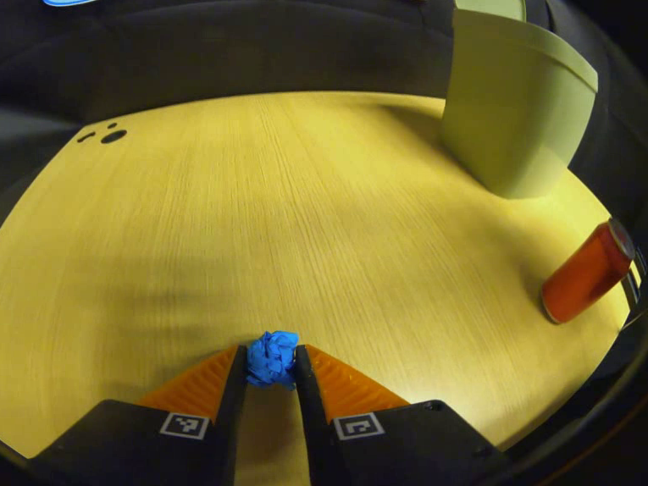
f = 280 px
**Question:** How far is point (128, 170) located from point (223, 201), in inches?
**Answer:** 6.4 in

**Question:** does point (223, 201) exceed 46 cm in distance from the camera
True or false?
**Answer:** false

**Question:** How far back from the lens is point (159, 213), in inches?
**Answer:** 8.9 in

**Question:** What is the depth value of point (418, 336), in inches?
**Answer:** 7.2 in

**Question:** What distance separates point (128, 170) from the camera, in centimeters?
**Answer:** 26.9 cm

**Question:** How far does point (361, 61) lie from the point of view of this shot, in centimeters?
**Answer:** 43.4 cm

